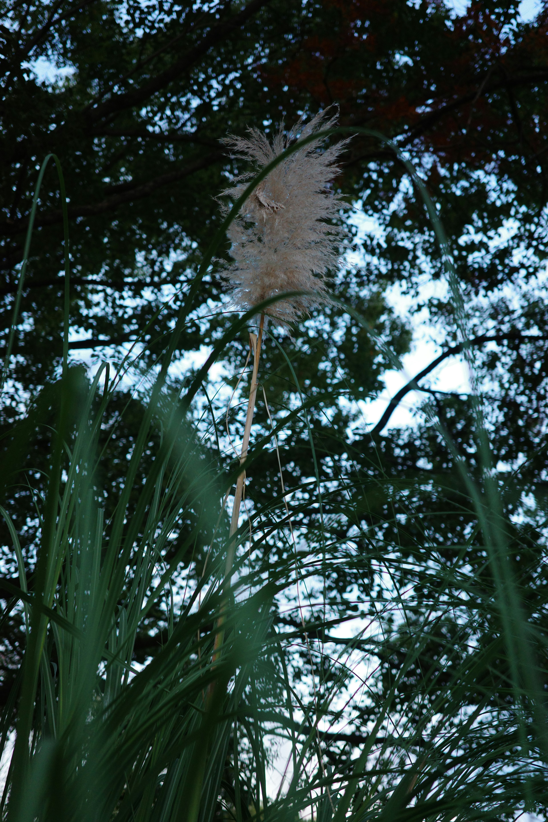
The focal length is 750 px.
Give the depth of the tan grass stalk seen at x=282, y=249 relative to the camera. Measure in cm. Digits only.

171

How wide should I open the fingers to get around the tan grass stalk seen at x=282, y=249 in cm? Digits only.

25

